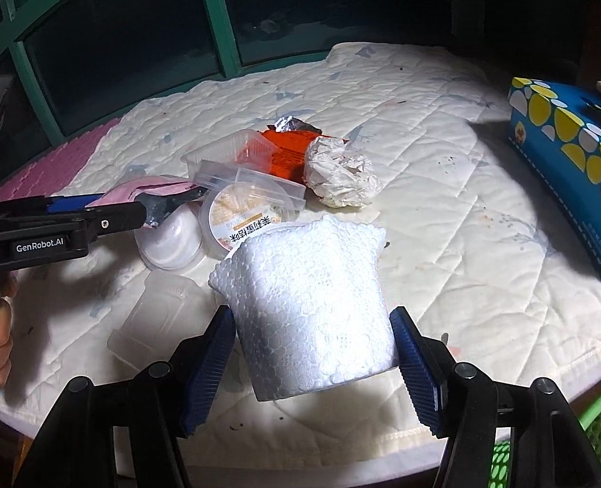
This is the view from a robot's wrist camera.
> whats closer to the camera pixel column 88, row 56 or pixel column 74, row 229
The closer one is pixel column 74, row 229.
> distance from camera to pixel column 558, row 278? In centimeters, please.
Estimated at 15.7 cm.
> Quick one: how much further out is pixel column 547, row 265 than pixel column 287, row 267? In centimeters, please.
Pixel column 547, row 265 is farther by 5.6 cm.
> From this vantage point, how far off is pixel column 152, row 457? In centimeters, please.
Roughly 4.2 cm from the viewpoint.
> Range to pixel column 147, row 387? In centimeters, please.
Close to 6.3 cm.
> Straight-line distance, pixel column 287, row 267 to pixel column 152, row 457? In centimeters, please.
roughly 8.0 cm
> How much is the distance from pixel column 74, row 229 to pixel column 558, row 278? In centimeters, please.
Roughly 31.0 cm.
